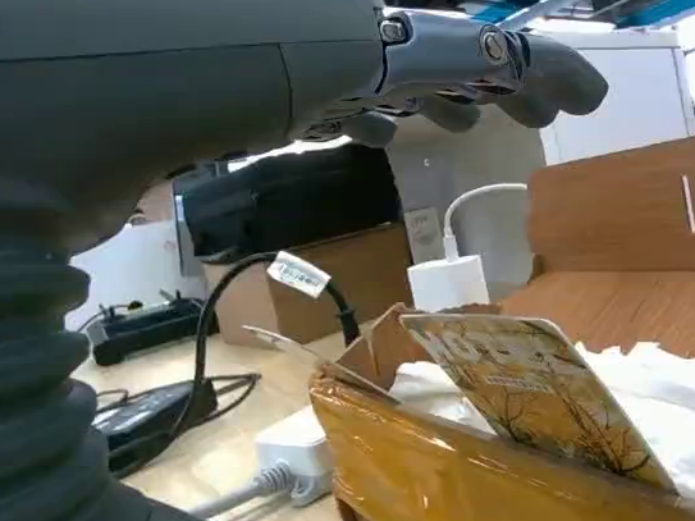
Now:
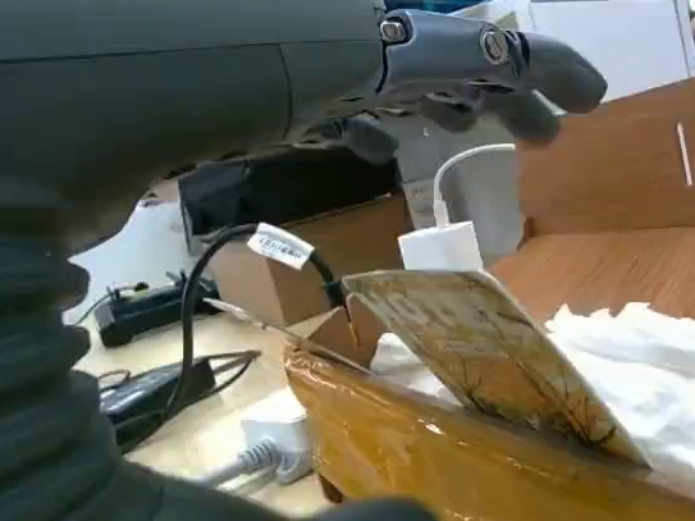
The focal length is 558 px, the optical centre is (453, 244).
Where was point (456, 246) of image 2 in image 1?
[465, 279]
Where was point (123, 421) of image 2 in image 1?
[131, 441]
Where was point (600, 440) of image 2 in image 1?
[632, 469]
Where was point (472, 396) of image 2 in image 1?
[509, 426]
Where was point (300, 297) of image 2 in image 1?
[299, 321]
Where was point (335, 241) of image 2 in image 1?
[337, 266]
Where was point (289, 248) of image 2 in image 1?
[307, 277]
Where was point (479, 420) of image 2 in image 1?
[513, 448]
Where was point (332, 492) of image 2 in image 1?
[349, 515]
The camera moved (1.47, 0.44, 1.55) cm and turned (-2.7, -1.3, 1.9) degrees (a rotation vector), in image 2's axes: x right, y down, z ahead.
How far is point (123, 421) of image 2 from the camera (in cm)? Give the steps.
In image 1: (131, 441)
Lens distortion: small
Corrected for the turn = (131, 441) rotated by (2.7, 1.3, -1.9) degrees = (159, 420)
Disparity in x = 159 - 123 = 36 px
Pixels from centre = 159 - 453 = -294 px
Depth = (focal length * move right - pixels from centre * move ahead) / disparity = (558 * 1.47 - (-294) * 1.55) / 36 = (820.26 - (-455.7)) / 36 = 1275.96 / 36 = 35.4 cm
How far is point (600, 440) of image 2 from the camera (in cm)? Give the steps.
In image 1: (632, 469)
Lens distortion: small
Corrected for the turn = (632, 469) rotated by (2.7, 1.3, -1.9) degrees = (650, 434)
Disparity in x = 650 - 600 = 50 px
Pixels from centre = 650 - 453 = 197 px
Depth = (focal length * move right - pixels from centre * move ahead) / disparity = (558 * 1.47 - 197 * 1.55) / 50 = (820.26 - 305.35) / 50 = 514.91 / 50 = 10.3 cm
